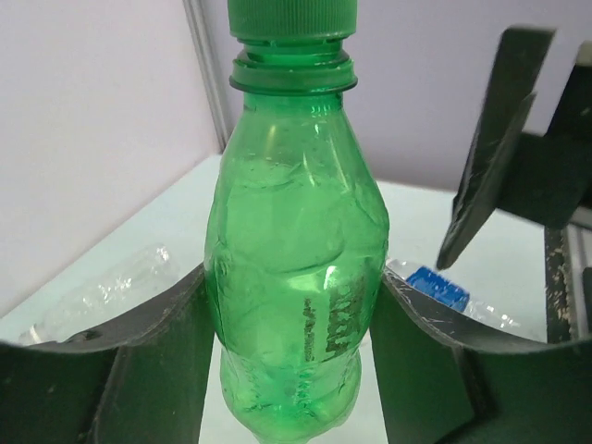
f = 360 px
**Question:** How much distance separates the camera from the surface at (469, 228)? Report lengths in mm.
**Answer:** Approx. 183 mm.

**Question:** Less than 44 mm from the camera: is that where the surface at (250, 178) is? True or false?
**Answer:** False.

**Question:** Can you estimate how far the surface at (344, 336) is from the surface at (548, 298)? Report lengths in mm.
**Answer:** Approx. 486 mm.

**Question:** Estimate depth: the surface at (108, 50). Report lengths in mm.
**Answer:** Approx. 607 mm.

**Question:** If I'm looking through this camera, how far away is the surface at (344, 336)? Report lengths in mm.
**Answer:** Approx. 115 mm.

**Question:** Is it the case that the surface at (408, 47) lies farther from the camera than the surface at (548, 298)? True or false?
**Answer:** True.

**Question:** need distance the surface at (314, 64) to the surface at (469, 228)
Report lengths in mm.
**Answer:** Approx. 134 mm.

